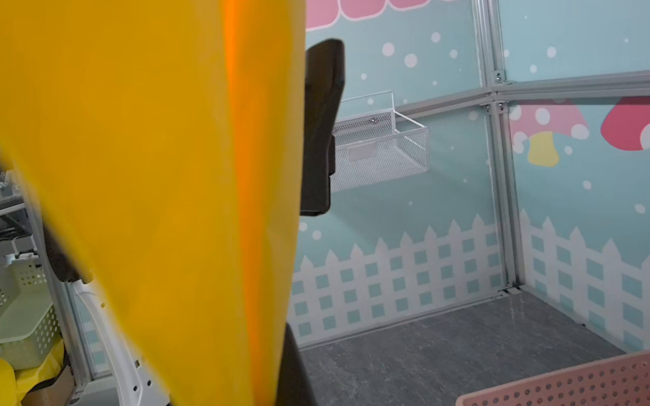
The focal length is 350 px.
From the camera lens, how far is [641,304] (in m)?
0.718

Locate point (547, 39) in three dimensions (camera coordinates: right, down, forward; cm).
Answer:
(40.6, -29.4, 71.3)

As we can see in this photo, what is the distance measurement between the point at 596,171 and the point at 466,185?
9.22 inches

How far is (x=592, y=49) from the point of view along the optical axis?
2.123 feet

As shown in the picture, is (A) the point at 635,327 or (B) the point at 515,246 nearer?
(A) the point at 635,327

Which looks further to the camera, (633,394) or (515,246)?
(515,246)

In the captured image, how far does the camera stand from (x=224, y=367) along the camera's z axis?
0.205 ft

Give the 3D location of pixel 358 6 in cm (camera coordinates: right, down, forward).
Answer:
(7.1, -40.1, 73.8)

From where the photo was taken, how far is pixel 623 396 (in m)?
0.599

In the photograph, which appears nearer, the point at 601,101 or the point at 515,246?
the point at 601,101

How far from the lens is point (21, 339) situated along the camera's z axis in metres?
0.619

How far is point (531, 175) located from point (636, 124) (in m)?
0.232

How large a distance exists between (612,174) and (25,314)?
1246 millimetres

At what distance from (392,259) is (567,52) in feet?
1.666

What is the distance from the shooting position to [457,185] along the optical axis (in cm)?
89.1

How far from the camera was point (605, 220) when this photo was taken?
728 mm

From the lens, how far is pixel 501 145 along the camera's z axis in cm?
87.2

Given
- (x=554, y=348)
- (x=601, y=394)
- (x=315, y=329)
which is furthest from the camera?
(x=315, y=329)

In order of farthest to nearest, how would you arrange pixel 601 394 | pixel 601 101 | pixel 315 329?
pixel 315 329 > pixel 601 101 > pixel 601 394

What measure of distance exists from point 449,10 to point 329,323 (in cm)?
72.4

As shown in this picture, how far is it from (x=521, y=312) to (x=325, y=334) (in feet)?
1.331

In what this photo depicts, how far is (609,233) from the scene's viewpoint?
729 millimetres

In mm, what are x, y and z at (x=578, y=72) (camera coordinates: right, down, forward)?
(430, -220, 681)
